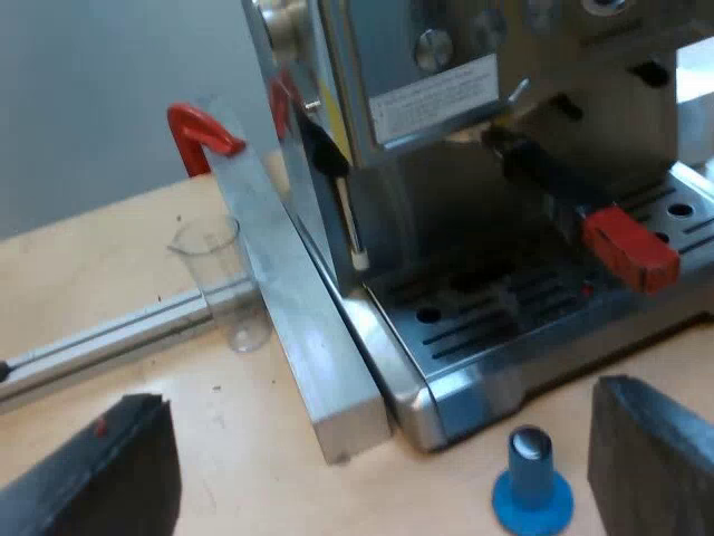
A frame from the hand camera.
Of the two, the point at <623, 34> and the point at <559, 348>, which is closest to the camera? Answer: The point at <623, 34>
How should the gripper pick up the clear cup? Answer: Gently, with a light grip on its sides.
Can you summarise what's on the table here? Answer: A stainless steel espresso machine sits on a light wooden surface, with a metal bar running alongside it. To the left there's a clear empty glass and a metal rail, and a small metal cylinder on a blue round base stands in front. Dark gripper fingers show at the bottom corners.
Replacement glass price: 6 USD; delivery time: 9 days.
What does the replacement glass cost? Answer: 6 USD
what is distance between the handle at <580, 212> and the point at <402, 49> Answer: 4.6 inches
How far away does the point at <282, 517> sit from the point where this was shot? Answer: 18.1 inches
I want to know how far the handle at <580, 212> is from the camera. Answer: 13.3 inches
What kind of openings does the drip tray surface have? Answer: It has a pattern of long slots and round holes cut into the metal.
